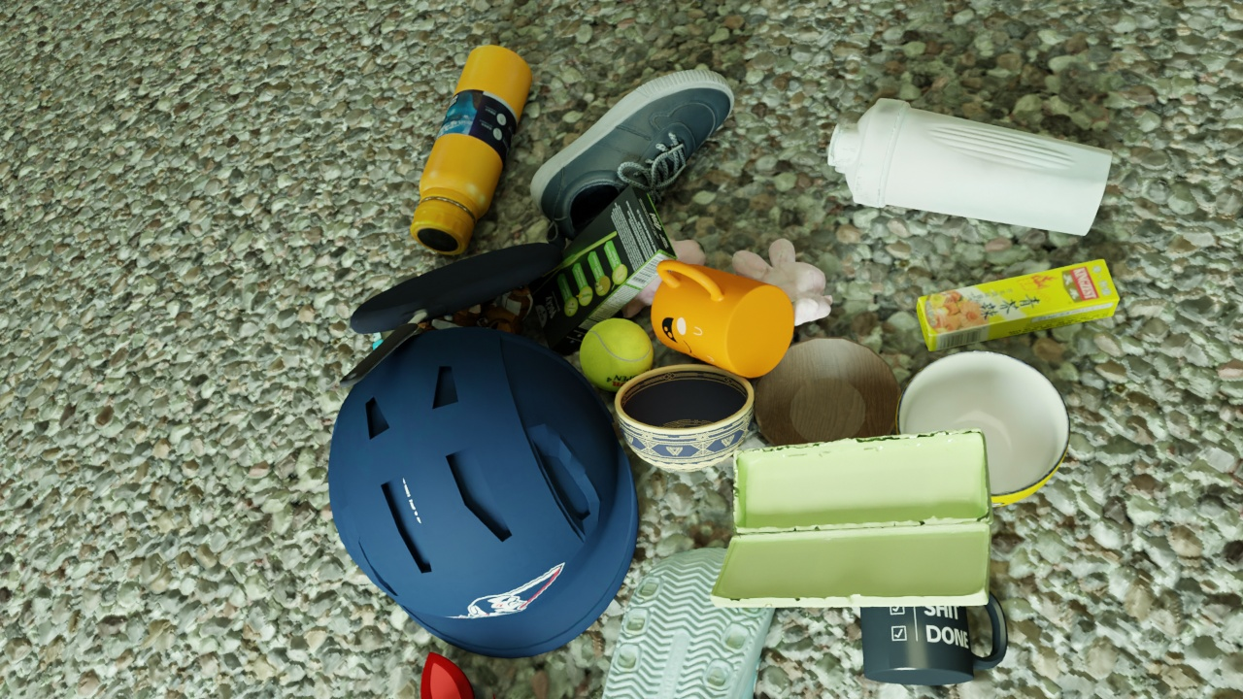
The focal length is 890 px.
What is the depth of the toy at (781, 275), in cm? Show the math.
Edges: (743, 250), (821, 319)
Physical span parallel to the image plane ≈ 9.2 cm
Span in pixels = √((821 − 743)² + (319 − 250)²) = 104 px
Distance = focal length × physical span ÷ span in pixels = 890 × 9.2 ÷ 104 = 78.7 cm
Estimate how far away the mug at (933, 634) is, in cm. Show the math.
Edges: (862, 650), (1007, 635)
Physical span parallel to the image plane ≈ 10.2 cm
Span in pixels = √((1007 − 862)² + (650 − 635)²) = 146 px
Distance = focal length × physical span ÷ span in pixels = 890 × 10.2 ÷ 146 = 62.2 cm
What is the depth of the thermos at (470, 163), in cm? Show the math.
Edges: (507, 48), (433, 251)
Physical span parallel to the image plane ≈ 23.2 cm
Span in pixels = √((507 − 433)² + (251 − 48)²) = 216 px
Distance = focal length × physical span ÷ span in pixels = 890 × 23.2 ÷ 216 = 95.6 cm
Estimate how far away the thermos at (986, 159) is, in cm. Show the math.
Edges: (828, 142), (1102, 196)
Physical span parallel to the image plane ≈ 24.3 cm
Span in pixels = √((1102 − 828)² + (196 − 142)²) = 279 px
Distance = focal length × physical span ÷ span in pixels = 890 × 24.3 ÷ 279 = 77.5 cm
